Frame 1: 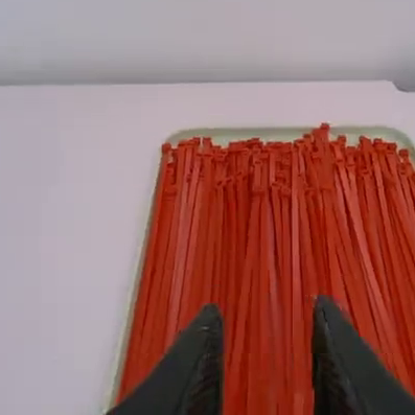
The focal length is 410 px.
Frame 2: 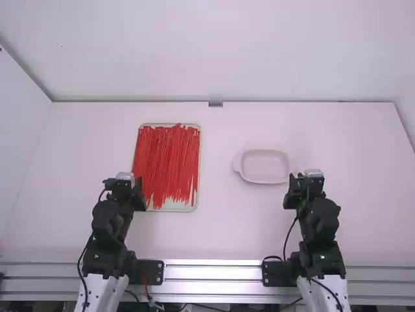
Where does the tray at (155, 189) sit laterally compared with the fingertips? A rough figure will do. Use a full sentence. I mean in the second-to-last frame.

The left/right displacement of the tray at (155, 189) relative to the tool tip is 10 centimeters to the left.

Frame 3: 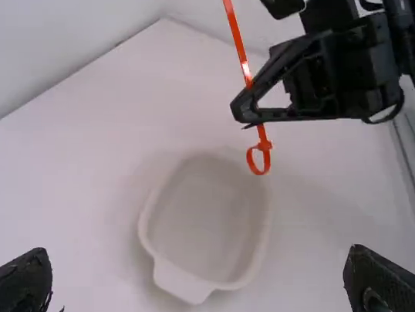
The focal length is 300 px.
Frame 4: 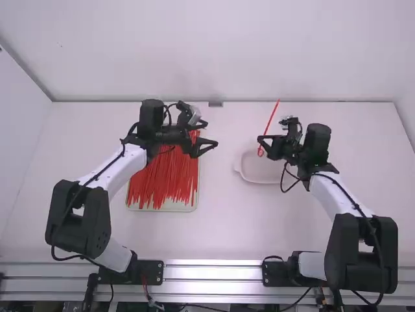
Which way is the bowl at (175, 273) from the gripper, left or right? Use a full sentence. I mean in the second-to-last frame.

The side of the gripper that the bowl at (175, 273) is on is the left.

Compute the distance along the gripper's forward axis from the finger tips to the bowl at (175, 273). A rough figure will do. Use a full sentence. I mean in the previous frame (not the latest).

Moving straight along its axis, the tool tip reaches the level of the bowl at (175, 273) after 14 centimeters.

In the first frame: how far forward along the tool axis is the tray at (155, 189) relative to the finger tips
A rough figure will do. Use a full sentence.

The along-axis distance from the fingertips to the tray at (155, 189) works out to 26 centimeters.

